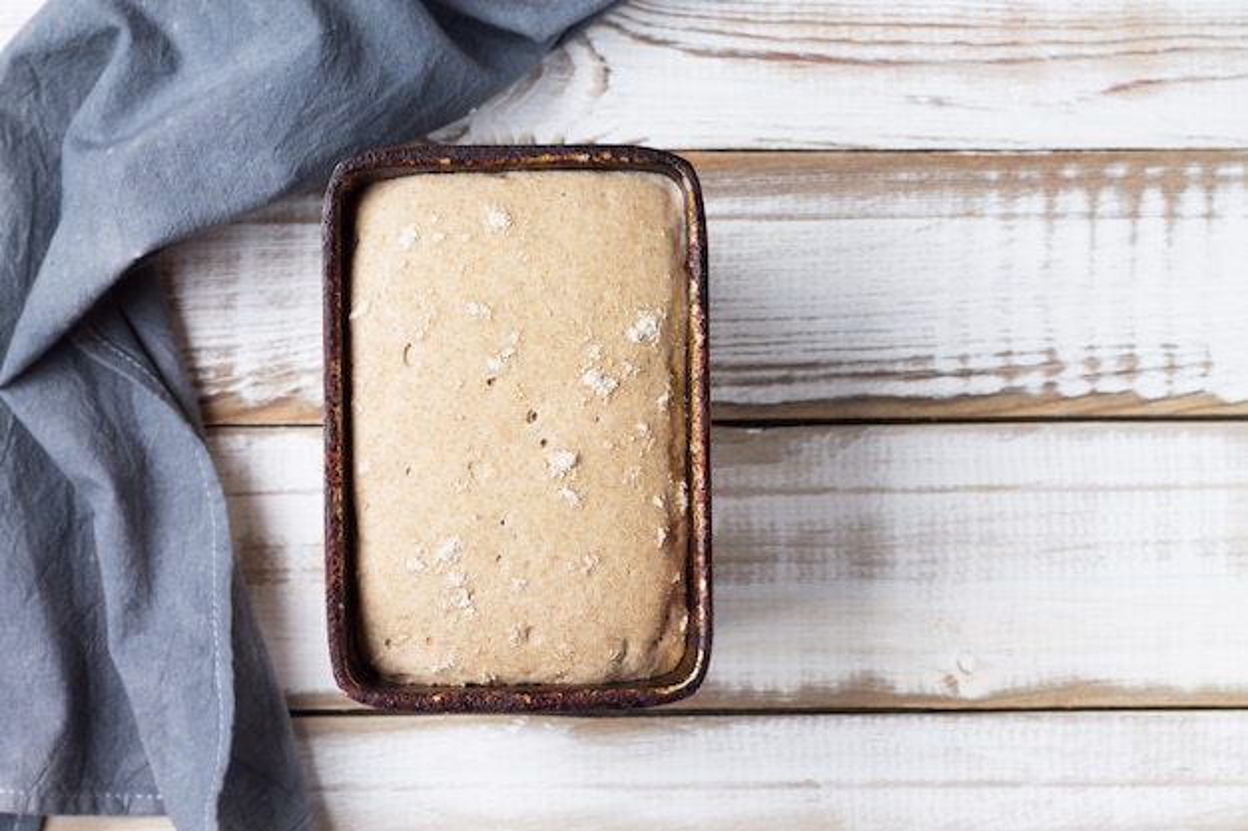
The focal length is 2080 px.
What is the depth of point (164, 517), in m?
0.970
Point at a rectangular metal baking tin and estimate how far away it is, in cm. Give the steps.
Location: (339, 433)
Opposite edges: (487, 150), (515, 708)
Apparent size = sqrt((515 - 487)^2 + (708 - 150)^2) = 559 px
Actual size: about 21.8 cm
Depth = focal length * actual size / apparent size = 2080 * 21.8 / 559 = 81.1 cm
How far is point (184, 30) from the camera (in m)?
0.944
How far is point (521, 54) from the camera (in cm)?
96.9
